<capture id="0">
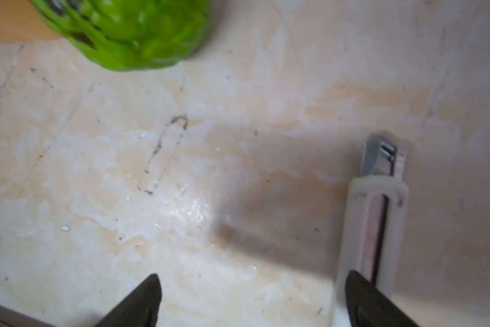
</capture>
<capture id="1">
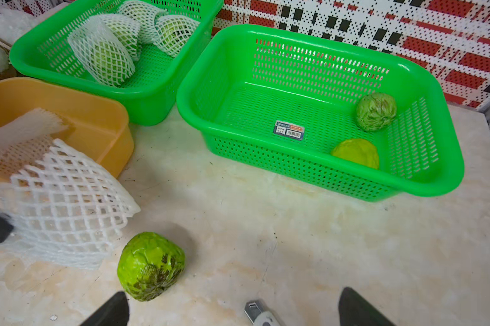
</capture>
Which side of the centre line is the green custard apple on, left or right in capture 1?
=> left
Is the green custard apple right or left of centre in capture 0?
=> left
